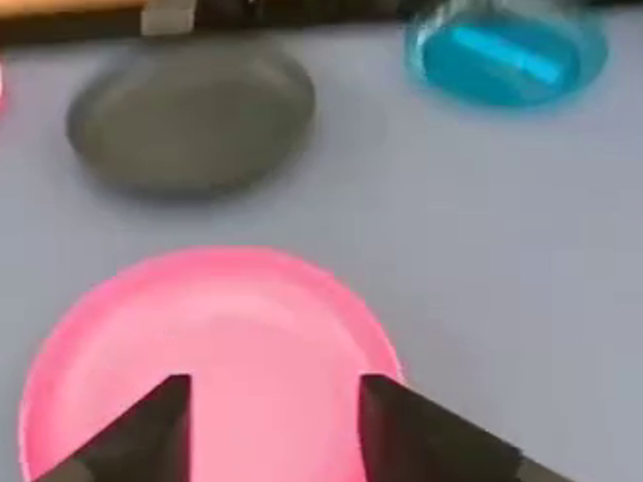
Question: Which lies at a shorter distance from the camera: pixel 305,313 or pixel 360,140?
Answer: Pixel 305,313.

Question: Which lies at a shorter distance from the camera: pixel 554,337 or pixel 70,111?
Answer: Pixel 554,337.

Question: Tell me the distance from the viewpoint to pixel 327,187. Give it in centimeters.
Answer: 45.8 cm.

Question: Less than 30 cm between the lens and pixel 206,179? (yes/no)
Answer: No.

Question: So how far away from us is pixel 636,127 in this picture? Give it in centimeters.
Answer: 50.8 cm.

